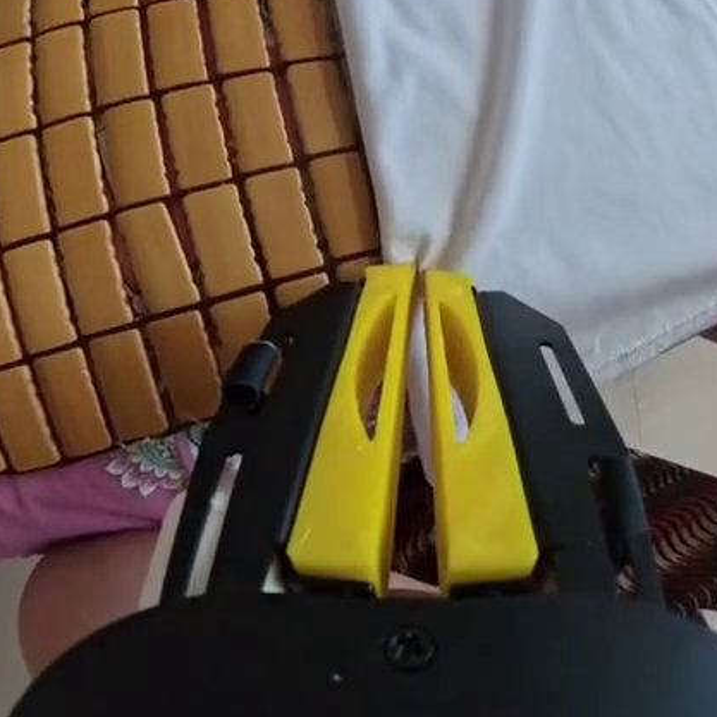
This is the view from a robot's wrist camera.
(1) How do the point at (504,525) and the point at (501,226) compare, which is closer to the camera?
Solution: The point at (504,525)
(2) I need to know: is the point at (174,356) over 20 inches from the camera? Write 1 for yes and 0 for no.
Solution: 0
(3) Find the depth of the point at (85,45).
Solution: 5.9 inches
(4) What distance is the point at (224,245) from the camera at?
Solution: 6.7 inches
